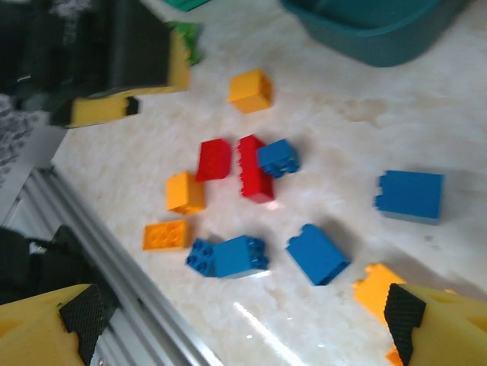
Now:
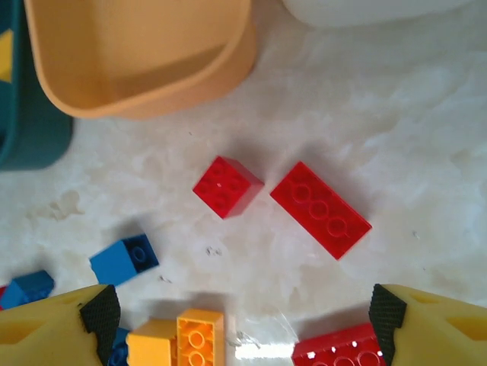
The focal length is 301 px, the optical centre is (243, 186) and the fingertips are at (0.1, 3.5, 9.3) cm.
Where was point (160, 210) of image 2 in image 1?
[483, 175]
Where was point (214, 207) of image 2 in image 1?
out of view
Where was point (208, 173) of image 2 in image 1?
out of view
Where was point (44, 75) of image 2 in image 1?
out of view
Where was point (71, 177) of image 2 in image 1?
[391, 88]
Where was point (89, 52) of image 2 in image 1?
out of view
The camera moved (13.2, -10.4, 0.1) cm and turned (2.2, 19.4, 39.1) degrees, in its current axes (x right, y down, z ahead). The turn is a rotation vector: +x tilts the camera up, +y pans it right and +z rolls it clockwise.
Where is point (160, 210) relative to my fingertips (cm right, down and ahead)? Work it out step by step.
Match in image 1: (483, 175)
Lens distortion: small
With the camera's turn undone = (483, 175) rotated by (-2.2, -19.4, -39.1) degrees = (308, 93)
Disparity in x = 308 - 160 = 148 px
Pixels from centre = 308 - 243 = 65 px
Depth = (focal length × move right - pixels from centre × move ahead) / disparity = (301 × 13.2 - 65 × 0.1) / 148 = (3973.2 - 6.5) / 148 = 3966.7 / 148 = 26.8 cm
Right of the camera = (x - centre x) × depth / focal length = (160 - 243) × 26.8 / 301 = -7.4 cm
Down from the camera = (y - centre y) × depth / focal length = (210 - 186) × 26.8 / 301 = 2.1 cm
Offset = (right, down, depth) - fingertips = (-7.4, 2.1, 26.8) - (0.1, 3.5, 9.3) = (-7.5, -1.4, 17.5) cm
Would closing now pinch that exact spot? no
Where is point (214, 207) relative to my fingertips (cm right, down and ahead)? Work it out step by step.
Match in image 1: out of view, so can't triangulate
Estimated depth ≈ 20.5 cm
Right of the camera = (x - centre x) × depth / focal length = (214 - 243) × 20.5 / 301 = -2.0 cm
Down from the camera = (y - centre y) × depth / focal length = (207 - 186) × 20.5 / 301 = 1.4 cm
Offset = (right, down, depth) - fingertips = (-2.0, 1.4, 20.5) - (0.1, 3.5, 9.3) = (-2.1, -2.1, 11.2) cm
Would closing now pinch that exact spot? no
